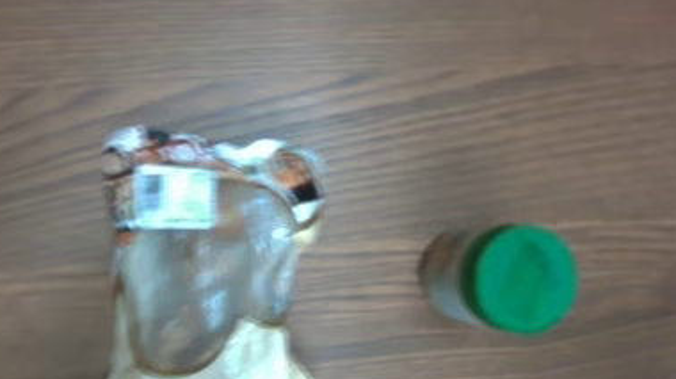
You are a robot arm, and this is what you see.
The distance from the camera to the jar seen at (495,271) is 14 in.
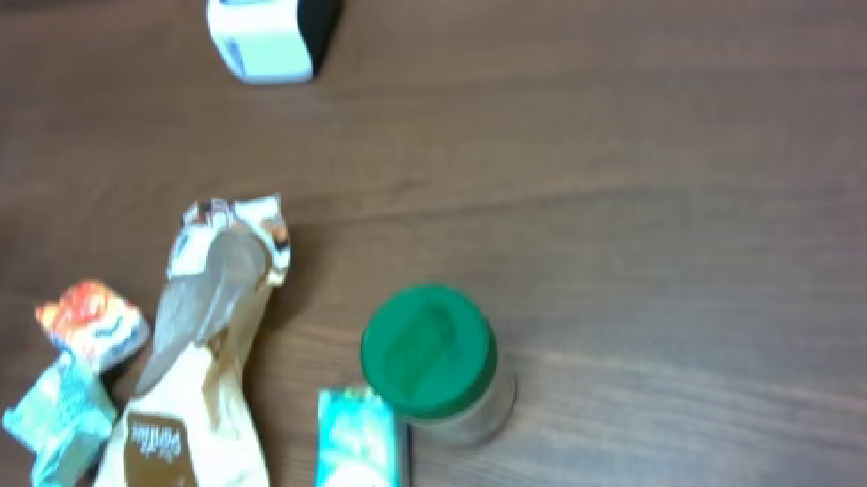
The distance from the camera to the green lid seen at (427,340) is 11 in.
